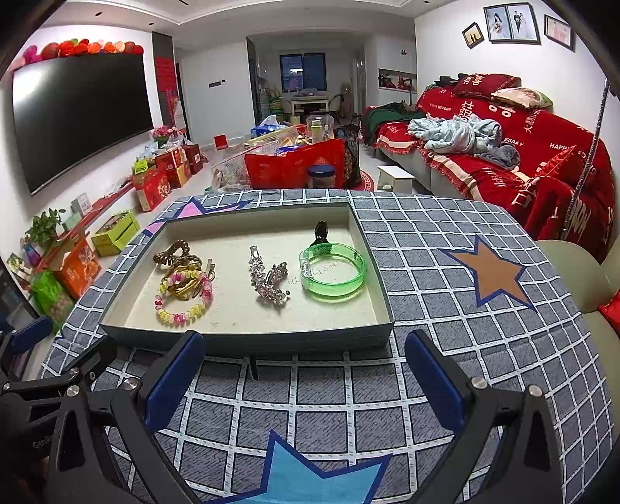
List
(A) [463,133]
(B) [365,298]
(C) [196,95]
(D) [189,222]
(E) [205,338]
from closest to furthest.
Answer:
1. (E) [205,338]
2. (B) [365,298]
3. (D) [189,222]
4. (A) [463,133]
5. (C) [196,95]

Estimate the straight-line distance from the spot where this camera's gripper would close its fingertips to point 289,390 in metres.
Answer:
0.073

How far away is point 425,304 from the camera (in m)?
0.222

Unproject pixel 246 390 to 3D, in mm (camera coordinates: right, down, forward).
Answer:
(-45, 100, 168)

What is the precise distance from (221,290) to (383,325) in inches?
6.81

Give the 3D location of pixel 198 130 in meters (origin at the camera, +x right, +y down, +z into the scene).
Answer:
(-2.058, -2.639, 3.813)

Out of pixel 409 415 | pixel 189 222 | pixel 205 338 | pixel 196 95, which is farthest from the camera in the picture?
pixel 196 95

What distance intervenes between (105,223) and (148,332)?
1924mm

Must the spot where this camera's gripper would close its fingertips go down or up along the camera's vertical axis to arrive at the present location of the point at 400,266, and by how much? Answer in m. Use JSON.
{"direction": "up", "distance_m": 0.035}

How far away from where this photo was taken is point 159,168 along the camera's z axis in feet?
6.311

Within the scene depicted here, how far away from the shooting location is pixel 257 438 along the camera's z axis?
0.138 metres

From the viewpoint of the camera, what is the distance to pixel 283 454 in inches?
5.02

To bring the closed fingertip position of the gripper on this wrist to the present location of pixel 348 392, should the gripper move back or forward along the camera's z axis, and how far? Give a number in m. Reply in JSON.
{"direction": "forward", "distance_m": 0.034}

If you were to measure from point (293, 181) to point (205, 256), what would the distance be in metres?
0.503

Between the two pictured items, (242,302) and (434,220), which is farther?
(434,220)

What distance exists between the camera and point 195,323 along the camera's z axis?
0.219 metres

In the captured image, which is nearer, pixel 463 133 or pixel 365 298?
pixel 365 298

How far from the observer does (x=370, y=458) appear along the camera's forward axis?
0.120 meters

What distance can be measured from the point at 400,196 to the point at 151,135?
318.3cm

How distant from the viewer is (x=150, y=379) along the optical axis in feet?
0.211

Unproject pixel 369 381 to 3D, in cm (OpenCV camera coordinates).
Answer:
(5.2, 9.2, 16.8)

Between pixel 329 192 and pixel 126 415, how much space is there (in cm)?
43.8

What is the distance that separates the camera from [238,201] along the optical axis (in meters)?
0.440

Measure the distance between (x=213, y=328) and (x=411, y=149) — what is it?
1786 millimetres

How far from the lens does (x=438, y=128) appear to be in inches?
45.43

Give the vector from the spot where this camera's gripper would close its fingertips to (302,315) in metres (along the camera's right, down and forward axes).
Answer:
(-0.002, 0.011, 0.094)

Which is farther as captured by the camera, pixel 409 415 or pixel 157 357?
pixel 157 357
